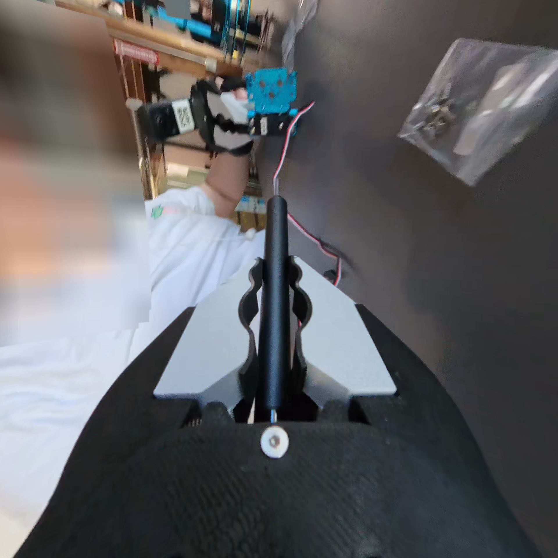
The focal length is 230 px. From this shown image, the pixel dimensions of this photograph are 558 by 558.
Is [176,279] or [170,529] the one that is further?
[176,279]

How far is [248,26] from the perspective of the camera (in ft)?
1.351

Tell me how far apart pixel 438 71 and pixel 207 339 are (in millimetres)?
165

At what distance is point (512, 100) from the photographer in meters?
0.087

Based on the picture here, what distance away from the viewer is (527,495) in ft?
0.263

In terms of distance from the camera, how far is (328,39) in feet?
0.729

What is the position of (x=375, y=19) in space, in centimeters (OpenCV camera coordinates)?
(6.6, -17.9, 16.2)

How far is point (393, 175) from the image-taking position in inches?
5.58

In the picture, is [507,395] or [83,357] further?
[83,357]

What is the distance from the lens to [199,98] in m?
0.343

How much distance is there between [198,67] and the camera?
2.935 m

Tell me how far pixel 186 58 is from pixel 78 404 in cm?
395.3

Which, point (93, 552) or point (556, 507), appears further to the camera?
point (556, 507)

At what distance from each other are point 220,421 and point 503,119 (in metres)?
0.142

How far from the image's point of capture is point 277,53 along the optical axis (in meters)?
0.375

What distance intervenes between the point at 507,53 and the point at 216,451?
0.535 feet

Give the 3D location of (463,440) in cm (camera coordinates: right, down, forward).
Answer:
(4.2, 3.7, 5.4)
